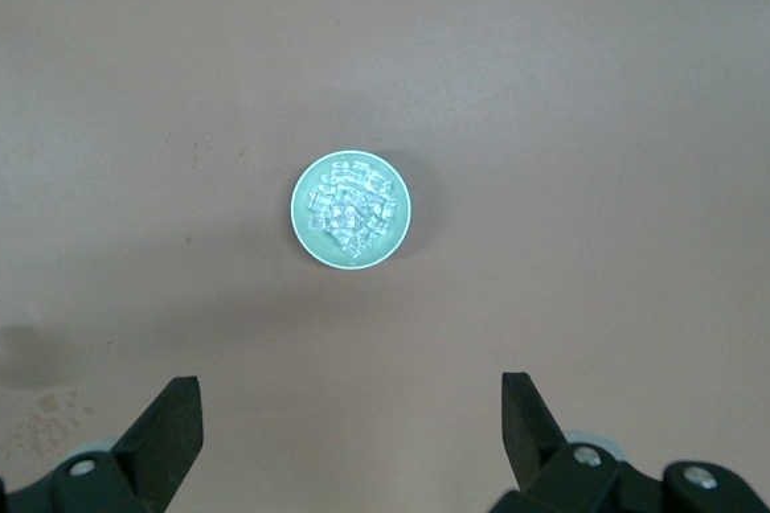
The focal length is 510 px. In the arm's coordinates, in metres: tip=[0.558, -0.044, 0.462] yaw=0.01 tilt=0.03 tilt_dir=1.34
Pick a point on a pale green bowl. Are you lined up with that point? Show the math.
Pale green bowl: at (319, 242)
Going straight down, the gripper lands at: (369, 218)
Offset right in the picture ~ -0.058 m
Offset up in the picture ~ -0.027 m
Picture right, in the arm's axes = (cos(yaw), sin(yaw)) = (cos(0.01), sin(0.01)) = (1.000, 0.010)
Picture up, in the arm's axes = (-sin(yaw), cos(yaw)) = (-0.010, 1.000)
Move = offset right * picture right + offset up * picture up = -0.058 * (1.000, 0.010) + (-0.027) * (-0.010, 1.000) = (-0.058, -0.028) m
New position = tip + move = (0.558, -0.044) + (-0.058, -0.028) = (0.500, -0.072) m
Length of the move = sqrt((-0.058)**2 + (-0.028)**2) = 0.064 m
Lined up (within 0.02 m)? 0.064 >= 0.02, so no
